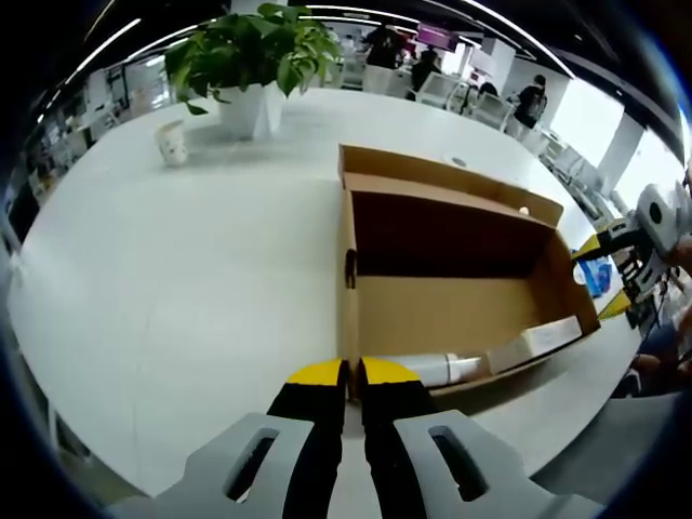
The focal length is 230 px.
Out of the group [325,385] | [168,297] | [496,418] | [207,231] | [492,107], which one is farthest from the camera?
[492,107]

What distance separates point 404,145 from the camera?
18.70 inches

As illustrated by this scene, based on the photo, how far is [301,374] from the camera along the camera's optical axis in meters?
0.095

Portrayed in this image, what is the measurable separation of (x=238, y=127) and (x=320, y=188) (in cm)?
26.6

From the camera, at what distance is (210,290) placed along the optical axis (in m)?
0.209

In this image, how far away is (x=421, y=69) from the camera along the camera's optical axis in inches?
73.98

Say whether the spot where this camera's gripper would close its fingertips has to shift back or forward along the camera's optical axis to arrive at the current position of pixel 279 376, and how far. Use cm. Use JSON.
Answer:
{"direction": "forward", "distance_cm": 4.9}

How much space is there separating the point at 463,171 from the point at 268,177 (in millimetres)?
315

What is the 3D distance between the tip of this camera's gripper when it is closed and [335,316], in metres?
0.092

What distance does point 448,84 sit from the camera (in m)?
1.875

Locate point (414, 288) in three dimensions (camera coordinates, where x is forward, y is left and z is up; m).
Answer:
(0.233, -0.064, -0.030)

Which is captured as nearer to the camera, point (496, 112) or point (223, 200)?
point (223, 200)

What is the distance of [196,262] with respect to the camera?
22.5 cm

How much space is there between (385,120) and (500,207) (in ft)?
1.414

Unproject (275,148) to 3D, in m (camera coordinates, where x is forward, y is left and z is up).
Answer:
(0.392, 0.152, 0.215)

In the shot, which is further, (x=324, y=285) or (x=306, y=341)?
(x=324, y=285)

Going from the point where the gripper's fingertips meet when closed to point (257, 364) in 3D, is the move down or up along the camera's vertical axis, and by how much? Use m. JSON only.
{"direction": "down", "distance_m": 0.043}

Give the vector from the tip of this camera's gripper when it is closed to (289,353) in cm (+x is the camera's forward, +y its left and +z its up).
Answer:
(6.3, 5.5, -3.3)

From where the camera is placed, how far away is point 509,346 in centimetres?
16.9

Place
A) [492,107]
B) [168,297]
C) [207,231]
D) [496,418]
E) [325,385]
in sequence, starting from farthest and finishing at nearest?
1. [492,107]
2. [207,231]
3. [168,297]
4. [496,418]
5. [325,385]

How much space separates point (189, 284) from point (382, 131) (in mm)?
527

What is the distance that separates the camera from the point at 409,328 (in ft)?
0.677

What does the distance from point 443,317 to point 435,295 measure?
0.026m

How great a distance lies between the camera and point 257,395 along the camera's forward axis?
0.159m

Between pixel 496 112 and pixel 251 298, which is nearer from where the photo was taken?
pixel 251 298

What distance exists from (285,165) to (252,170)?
0.059m

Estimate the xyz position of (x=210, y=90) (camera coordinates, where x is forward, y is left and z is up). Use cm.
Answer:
(27.4, 26.5, 31.3)
